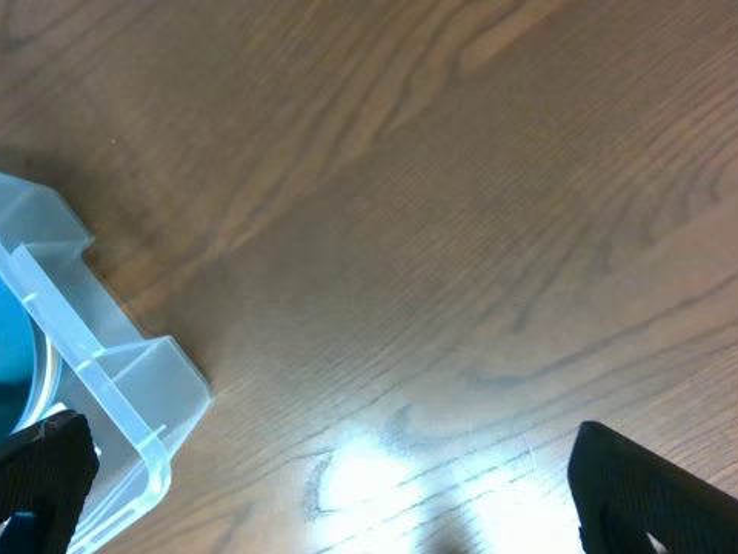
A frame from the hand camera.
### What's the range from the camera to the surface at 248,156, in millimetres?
386 millimetres

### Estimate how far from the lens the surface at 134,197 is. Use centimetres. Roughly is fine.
39 centimetres

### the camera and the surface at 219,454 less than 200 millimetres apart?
nope

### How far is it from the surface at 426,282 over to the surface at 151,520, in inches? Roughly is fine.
12 inches

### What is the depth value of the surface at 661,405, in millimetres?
383 millimetres

